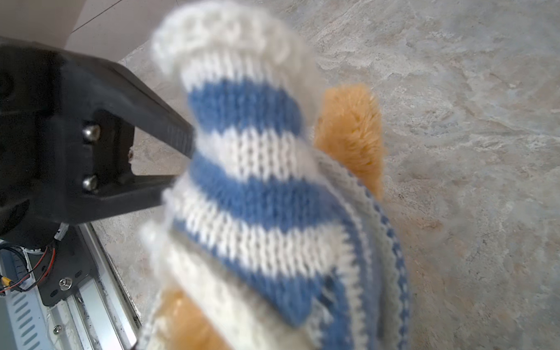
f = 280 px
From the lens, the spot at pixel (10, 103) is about 3.3 inches away.
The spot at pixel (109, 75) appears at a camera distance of 4.3 inches.
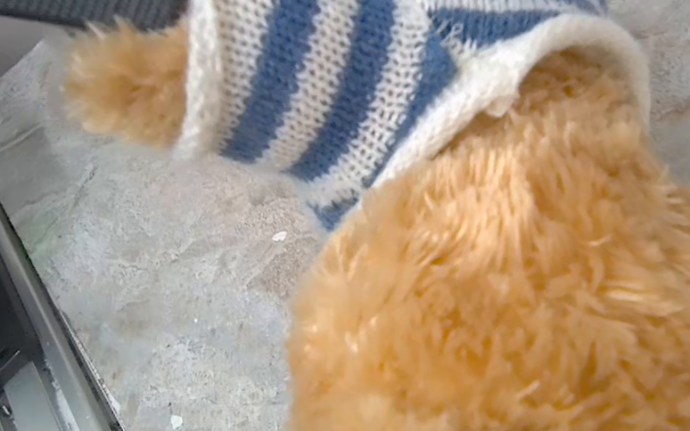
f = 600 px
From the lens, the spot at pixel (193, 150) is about 4.9 inches away.
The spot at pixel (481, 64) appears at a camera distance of 4.7 inches.
